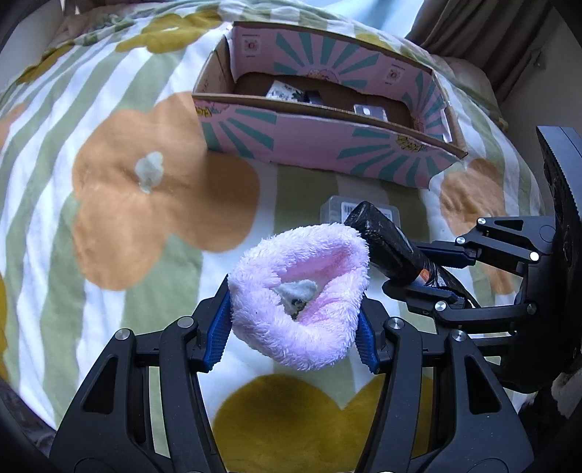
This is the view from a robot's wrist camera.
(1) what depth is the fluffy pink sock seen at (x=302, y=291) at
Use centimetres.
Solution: ~18.7 cm.
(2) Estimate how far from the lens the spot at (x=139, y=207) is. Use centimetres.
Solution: ~20.8 cm.
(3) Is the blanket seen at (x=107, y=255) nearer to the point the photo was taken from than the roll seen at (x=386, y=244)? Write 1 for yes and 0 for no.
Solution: 0
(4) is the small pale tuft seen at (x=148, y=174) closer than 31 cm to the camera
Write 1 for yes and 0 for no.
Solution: 1
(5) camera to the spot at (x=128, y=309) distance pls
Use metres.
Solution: ~0.156 m.
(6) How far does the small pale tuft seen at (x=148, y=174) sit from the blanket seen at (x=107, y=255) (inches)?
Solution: ~4.2 in.
